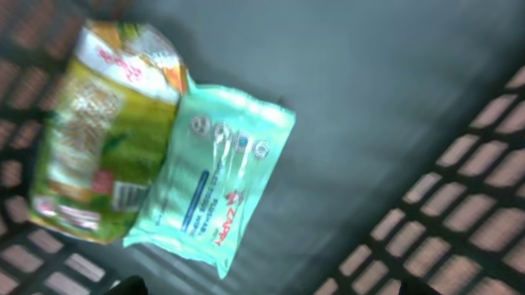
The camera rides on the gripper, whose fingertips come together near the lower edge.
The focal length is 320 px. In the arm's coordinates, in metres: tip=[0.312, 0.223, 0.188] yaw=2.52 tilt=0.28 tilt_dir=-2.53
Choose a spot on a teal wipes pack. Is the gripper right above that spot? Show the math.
Teal wipes pack: pixel (212, 170)
Going straight down, the gripper lands at: (248, 189)
Gap right in the picture: about -0.024 m
Gap up in the picture: about 0.015 m
Picture right, in the arm's axes = (cos(yaw), sin(yaw)) = (cos(2.52), sin(2.52)) = (-0.813, 0.582)
Picture up, in the arm's axes = (-sin(yaw), cos(yaw)) = (-0.582, -0.813)
Move = gap right * picture right + gap up * picture up = -0.024 * (-0.813, 0.582) + 0.015 * (-0.582, -0.813) = (0.011, -0.026) m
Target = tip + move = (0.312, 0.223) + (0.011, -0.026) = (0.323, 0.197) m
Length of the move = sqrt(0.011^2 + (-0.026)^2) = 0.028 m
Lined up (within 0.02 m)? 0.028 >= 0.02, so no
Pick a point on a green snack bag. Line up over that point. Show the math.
Green snack bag: pixel (97, 129)
Going straight down, the gripper lands at: (248, 189)
Gap right in the picture: about -0.094 m
Gap up in the picture: about 0.043 m
Picture right, in the arm's axes = (cos(yaw), sin(yaw)) = (cos(2.52), sin(2.52)) = (-0.813, 0.582)
Picture up, in the arm's axes = (-sin(yaw), cos(yaw)) = (-0.582, -0.813)
Move = gap right * picture right + gap up * picture up = -0.094 * (-0.813, 0.582) + 0.043 * (-0.582, -0.813) = (0.051, -0.090) m
Target = tip + move = (0.312, 0.223) + (0.051, -0.090) = (0.363, 0.133) m
Length of the move = sqrt(0.051^2 + (-0.090)^2) = 0.103 m
Already lined up (within 0.02 m)? 0.103 >= 0.02, so no
